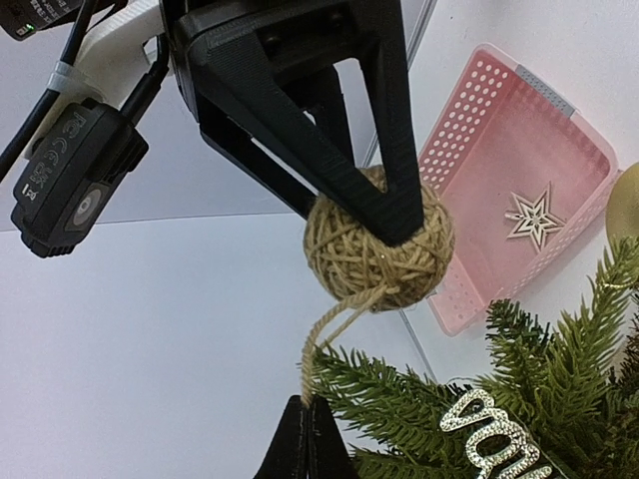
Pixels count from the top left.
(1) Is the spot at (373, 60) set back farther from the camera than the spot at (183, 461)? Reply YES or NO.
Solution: NO.
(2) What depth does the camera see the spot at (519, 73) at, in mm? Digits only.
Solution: 265
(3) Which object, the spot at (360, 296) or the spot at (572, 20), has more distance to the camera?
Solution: spot at (572, 20)
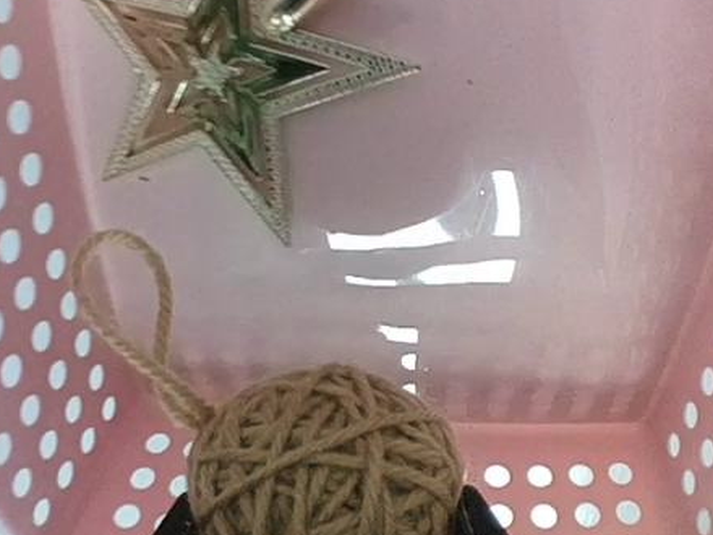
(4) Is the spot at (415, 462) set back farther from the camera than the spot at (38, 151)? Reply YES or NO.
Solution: NO.
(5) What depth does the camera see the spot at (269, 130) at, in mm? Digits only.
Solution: 137
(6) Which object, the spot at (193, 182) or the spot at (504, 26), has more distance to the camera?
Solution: spot at (193, 182)
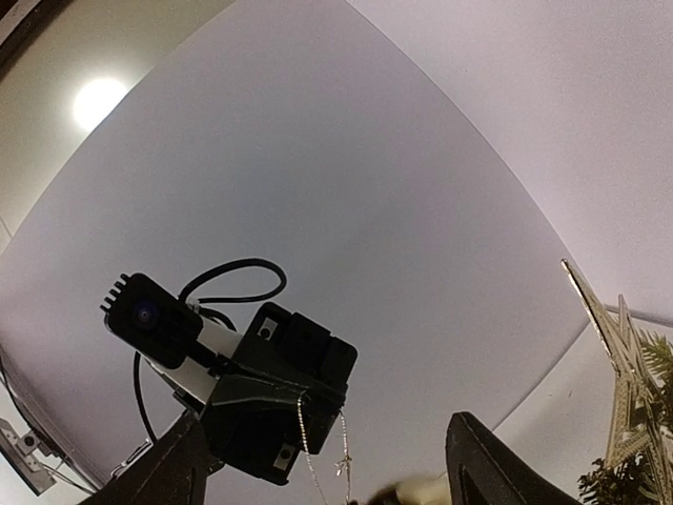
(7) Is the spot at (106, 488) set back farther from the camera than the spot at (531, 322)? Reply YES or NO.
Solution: NO.
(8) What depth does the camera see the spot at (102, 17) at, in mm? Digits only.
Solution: 910
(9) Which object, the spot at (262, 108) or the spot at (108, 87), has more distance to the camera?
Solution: spot at (108, 87)
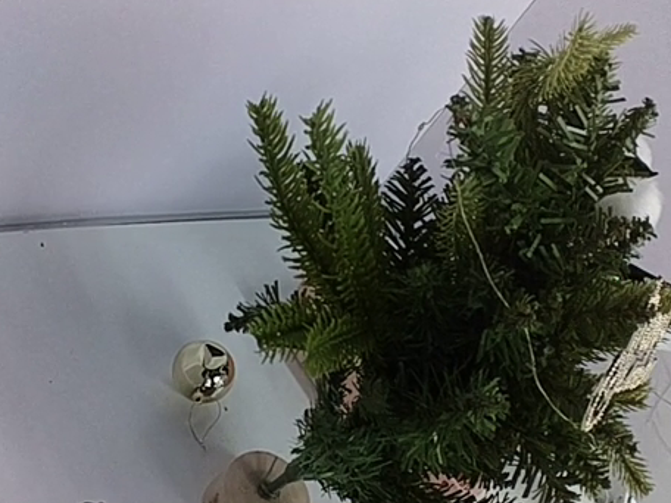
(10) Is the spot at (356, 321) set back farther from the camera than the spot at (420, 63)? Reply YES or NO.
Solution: NO.
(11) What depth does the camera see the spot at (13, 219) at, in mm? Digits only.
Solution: 453
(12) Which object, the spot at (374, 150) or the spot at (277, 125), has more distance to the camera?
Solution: spot at (374, 150)
